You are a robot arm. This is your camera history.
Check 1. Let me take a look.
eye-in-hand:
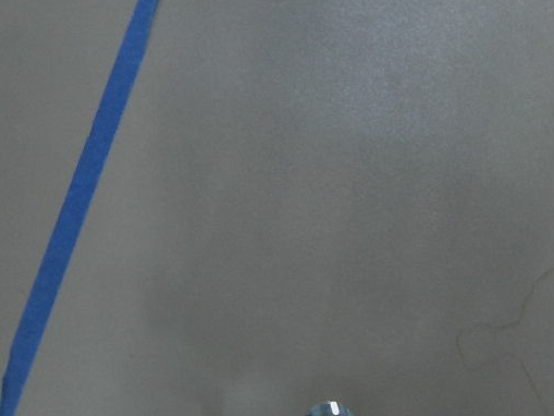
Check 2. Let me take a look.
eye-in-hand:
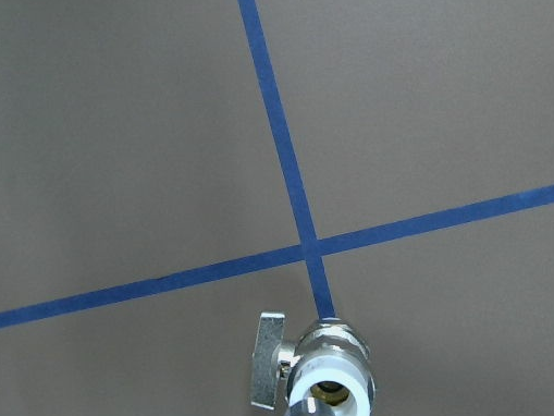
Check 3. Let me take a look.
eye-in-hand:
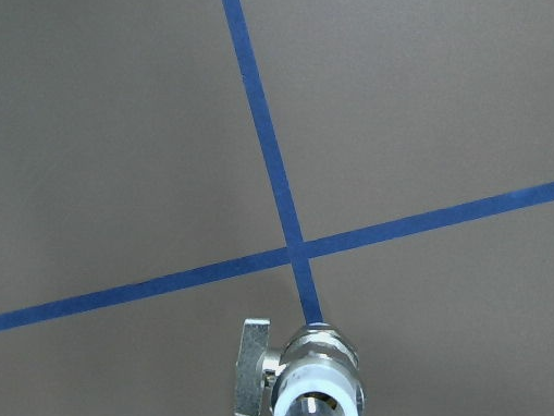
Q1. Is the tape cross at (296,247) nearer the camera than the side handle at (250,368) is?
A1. No.

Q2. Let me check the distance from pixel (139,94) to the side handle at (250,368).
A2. About 0.17 m.

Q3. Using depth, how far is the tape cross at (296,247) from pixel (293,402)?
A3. About 0.11 m.

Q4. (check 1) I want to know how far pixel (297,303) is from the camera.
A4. About 0.19 m.

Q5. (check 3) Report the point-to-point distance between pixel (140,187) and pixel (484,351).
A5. About 0.22 m.

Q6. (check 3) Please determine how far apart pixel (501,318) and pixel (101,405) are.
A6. About 0.24 m.

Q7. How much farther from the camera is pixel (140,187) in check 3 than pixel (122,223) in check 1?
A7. 0.11 m.

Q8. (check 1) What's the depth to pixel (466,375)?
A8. About 0.19 m.

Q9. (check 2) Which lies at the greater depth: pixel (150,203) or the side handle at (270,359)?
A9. Pixel (150,203).

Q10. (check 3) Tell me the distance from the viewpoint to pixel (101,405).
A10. About 0.30 m.

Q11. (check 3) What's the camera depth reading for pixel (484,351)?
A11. About 0.28 m.

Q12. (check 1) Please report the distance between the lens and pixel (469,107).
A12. About 0.20 m.

